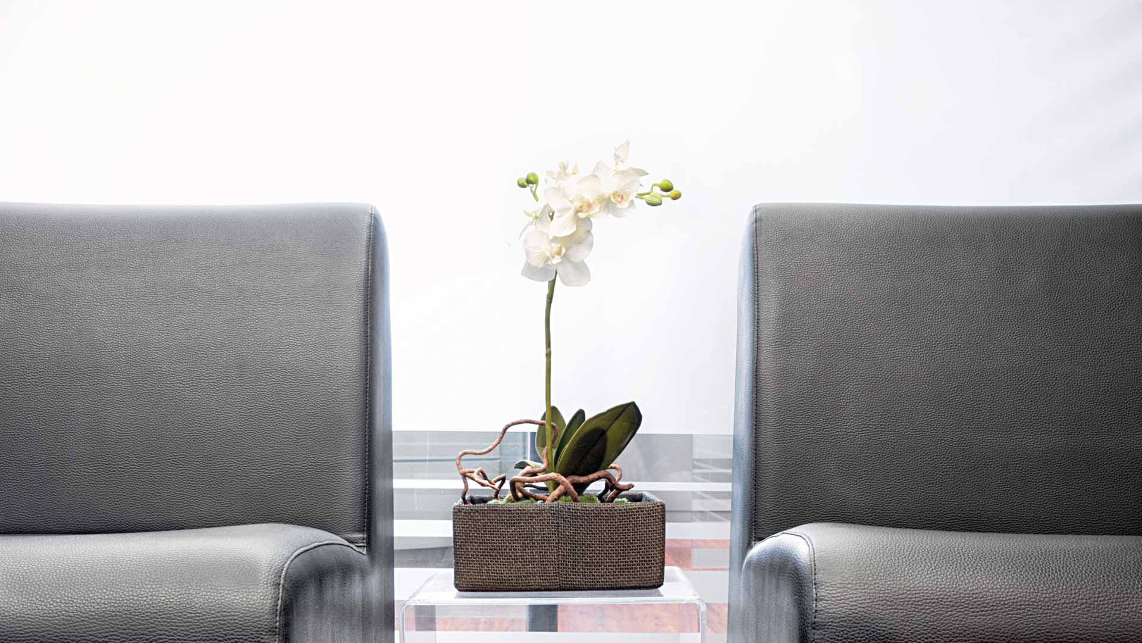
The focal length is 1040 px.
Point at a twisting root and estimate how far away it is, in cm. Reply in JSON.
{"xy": [538, 475], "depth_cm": 127.2}
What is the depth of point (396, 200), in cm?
161.7
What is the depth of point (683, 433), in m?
1.604
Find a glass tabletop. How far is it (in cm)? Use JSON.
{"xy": [457, 598], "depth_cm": 121.3}
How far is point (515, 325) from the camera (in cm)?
160.9
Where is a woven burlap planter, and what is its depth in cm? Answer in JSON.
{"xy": [559, 545], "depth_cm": 122.7}
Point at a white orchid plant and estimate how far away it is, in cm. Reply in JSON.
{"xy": [568, 264], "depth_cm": 123.9}
